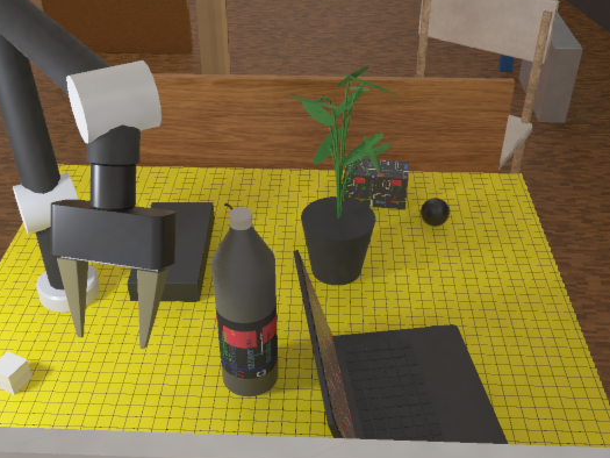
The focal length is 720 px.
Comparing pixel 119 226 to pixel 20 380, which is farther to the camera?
pixel 20 380

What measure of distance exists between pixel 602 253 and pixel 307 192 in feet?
4.655

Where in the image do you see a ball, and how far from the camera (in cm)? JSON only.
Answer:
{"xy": [435, 212], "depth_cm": 141.3}

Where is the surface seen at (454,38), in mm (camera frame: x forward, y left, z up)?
(2314, -478, 606)

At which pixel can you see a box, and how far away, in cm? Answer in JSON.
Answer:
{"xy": [379, 185], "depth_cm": 146.8}

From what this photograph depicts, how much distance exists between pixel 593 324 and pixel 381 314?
1.254 meters

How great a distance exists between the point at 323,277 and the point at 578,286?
4.541 ft

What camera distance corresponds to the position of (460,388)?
110.3 centimetres

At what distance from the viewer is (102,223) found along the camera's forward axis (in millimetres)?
845

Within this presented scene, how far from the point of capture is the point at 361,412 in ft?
3.494

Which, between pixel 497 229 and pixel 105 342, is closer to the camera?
pixel 105 342

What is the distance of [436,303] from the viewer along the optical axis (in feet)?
4.166

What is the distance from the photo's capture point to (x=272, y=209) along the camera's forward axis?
58.85 inches

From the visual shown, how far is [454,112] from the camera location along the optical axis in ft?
5.818

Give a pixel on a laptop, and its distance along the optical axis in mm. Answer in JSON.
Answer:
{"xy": [397, 381], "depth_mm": 1111}

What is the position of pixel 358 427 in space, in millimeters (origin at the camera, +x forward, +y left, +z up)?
(1045, -77, -285)

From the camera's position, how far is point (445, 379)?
1117mm

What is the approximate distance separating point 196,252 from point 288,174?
1.207 ft

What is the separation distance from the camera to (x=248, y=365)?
106.1cm

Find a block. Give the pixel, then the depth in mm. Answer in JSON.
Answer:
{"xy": [11, 372], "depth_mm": 1087}

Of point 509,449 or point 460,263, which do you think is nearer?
point 509,449
